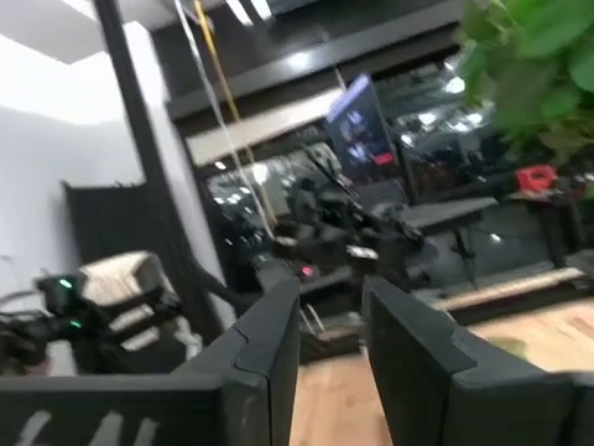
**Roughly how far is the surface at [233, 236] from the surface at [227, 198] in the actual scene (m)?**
0.358 m

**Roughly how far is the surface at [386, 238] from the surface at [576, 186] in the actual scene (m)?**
2.423 m

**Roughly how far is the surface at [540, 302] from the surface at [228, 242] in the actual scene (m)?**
3.319 m

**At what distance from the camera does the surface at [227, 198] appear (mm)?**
3818 mm

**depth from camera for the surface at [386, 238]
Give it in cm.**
59.6 cm

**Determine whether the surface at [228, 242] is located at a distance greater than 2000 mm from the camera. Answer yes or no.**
yes

